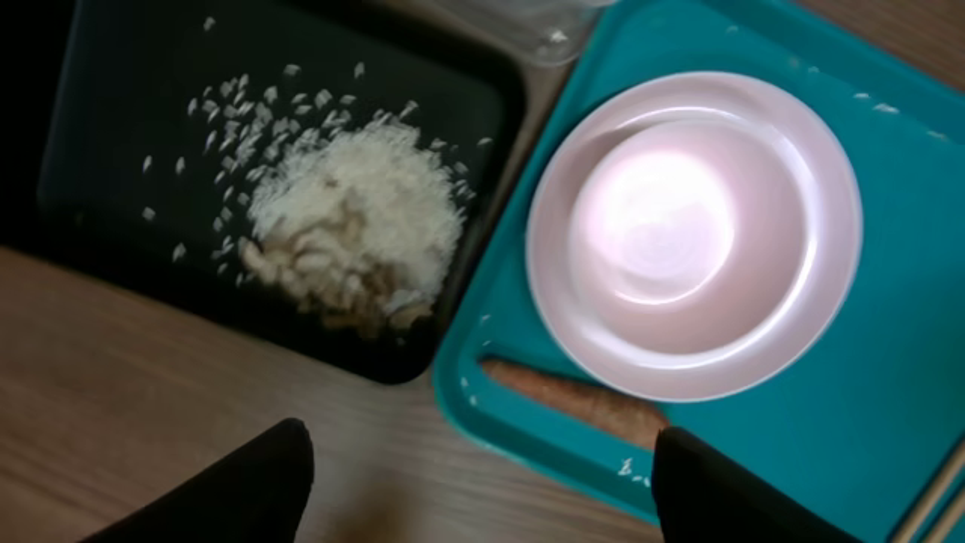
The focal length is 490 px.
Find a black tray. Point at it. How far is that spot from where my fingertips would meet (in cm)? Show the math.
Where the fingertips would meet: at (479, 446), depth ≈ 9.5 cm
Black tray: at (145, 59), depth ≈ 27.7 cm
Forward = object depth − fingertip depth = 27.7 − 9.5 = 18.2 cm
Right of the fingertips ≈ -19.3 cm
Down from the fingertips ≈ -15.6 cm
Distance = √(forward² + right² + down²) = √(18.2² + (-19.3)² + (-15.6)²) = 30.8 cm
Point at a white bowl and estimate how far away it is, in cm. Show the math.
Pixel: (695, 231)
Opposite edges: (528, 236), (860, 236)
Apparent span = 860 − 528 = 332 px
Actual span ≈ 18.8 cm
Depth = focal length × actual span / apparent span = 490 × 18.8 / 332 = 27.7 cm
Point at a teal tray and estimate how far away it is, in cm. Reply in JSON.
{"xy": [846, 429], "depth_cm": 31.6}
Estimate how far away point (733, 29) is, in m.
0.273
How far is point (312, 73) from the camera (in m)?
0.278
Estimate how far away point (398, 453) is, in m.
0.322
